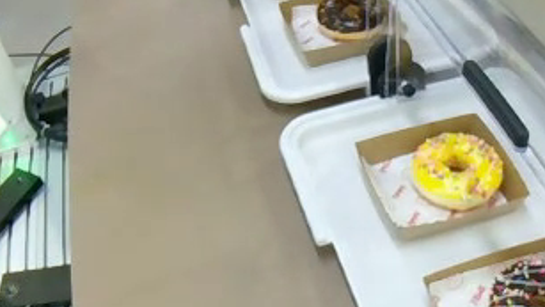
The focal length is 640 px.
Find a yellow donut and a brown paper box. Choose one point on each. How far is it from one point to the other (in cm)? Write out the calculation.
Yellow donut: at (455, 167), depth ≈ 65.6 cm
Brown paper box: at (389, 146), depth ≈ 68.5 cm
Gap across the image ≈ 7.0 cm
Depth gap = 68.5 - 65.6 = 2.9 cm
Straight-line distance = sqrt(gap across the image^2 + depth gap^2) = sqrt(7.0^2 + 2.9^2) = 7.6 cm
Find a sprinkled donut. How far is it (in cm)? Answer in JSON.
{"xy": [542, 302], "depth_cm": 52.7}
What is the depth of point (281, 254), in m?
0.63
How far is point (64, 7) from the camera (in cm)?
256.3
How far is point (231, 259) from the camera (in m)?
0.64
